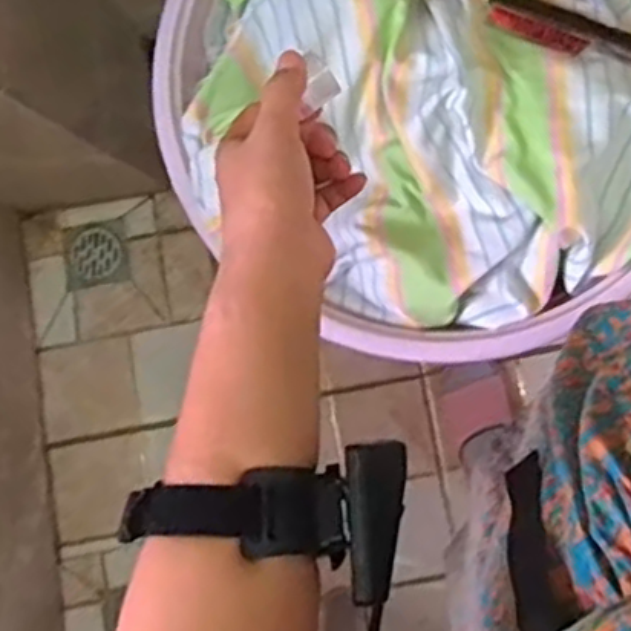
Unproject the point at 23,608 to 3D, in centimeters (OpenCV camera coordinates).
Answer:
(-39.1, 39.0, 133.3)

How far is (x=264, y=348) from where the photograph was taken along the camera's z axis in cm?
41.8

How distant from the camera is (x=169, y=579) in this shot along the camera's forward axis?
1.249 ft

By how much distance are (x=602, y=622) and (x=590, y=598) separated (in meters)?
0.08

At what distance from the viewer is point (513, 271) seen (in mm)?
759

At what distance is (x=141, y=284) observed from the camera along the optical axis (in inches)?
57.55

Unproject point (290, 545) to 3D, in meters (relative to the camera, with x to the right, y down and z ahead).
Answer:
(-0.009, 0.095, 0.395)

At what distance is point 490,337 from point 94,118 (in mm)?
630

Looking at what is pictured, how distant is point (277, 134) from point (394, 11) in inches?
14.53

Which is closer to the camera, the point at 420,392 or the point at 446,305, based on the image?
the point at 446,305

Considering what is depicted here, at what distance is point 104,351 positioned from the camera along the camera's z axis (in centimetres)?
146.5

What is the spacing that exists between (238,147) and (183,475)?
17.0 centimetres

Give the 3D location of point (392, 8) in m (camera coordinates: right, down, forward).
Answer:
(0.069, -0.278, 0.762)

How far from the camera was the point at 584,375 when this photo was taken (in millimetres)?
489

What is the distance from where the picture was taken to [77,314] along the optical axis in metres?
1.47

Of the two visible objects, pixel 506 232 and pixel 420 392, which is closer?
pixel 506 232

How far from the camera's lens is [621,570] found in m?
0.37

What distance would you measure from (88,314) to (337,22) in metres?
0.84

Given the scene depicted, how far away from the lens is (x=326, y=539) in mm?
417

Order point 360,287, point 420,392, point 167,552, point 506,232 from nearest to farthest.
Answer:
point 167,552, point 506,232, point 360,287, point 420,392

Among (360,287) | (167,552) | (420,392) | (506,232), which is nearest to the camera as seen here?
(167,552)

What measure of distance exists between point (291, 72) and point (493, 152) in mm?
321
